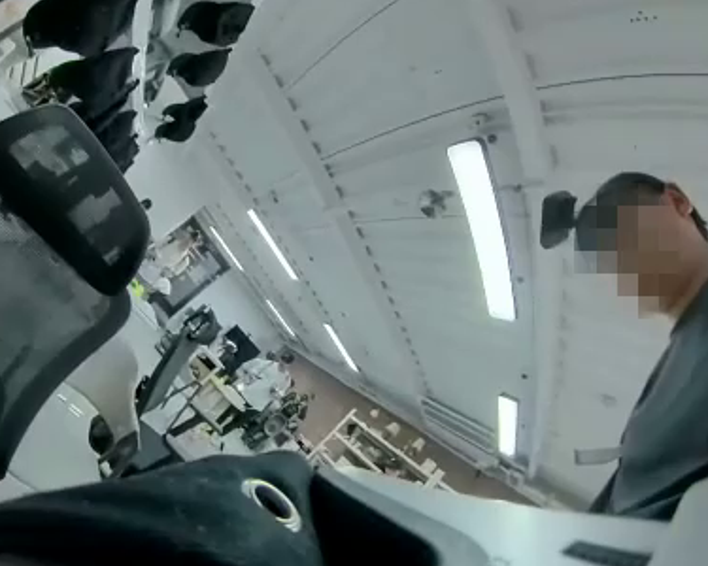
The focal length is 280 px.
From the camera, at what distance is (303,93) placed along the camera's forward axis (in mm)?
2385

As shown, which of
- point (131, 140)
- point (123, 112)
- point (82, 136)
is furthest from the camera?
point (131, 140)

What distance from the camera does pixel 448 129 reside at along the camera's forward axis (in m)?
1.819

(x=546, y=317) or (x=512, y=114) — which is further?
(x=546, y=317)

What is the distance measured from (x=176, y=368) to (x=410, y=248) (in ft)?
7.728

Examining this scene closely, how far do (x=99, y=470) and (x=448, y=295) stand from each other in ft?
9.832

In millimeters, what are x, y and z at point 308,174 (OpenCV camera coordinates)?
(-439, -1124, 2852)

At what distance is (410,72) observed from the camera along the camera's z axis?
1.701m

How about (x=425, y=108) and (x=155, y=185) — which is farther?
(x=155, y=185)

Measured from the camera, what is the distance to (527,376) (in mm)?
2673

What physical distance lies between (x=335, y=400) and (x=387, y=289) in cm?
285.7

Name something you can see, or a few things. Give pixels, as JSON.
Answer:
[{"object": "metal eyelet", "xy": [272, 504]}]

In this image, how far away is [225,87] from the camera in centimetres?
286.5

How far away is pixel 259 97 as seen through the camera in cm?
251.5

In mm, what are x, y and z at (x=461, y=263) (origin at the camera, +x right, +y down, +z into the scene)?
(950, -186, 2515)

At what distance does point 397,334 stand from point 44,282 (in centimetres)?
384.0

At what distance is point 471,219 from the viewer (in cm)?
170.5

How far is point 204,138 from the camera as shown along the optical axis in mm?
3917
